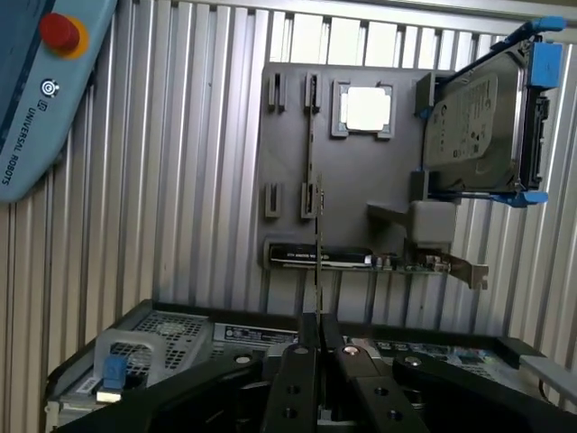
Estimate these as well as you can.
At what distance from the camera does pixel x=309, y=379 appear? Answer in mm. 90 mm
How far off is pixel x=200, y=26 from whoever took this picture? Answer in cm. 36.7 cm
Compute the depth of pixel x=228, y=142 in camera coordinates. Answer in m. 0.378 m
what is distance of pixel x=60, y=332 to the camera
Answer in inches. 15.4 in
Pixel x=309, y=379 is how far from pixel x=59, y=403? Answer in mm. 215 mm
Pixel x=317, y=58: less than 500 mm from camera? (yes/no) yes
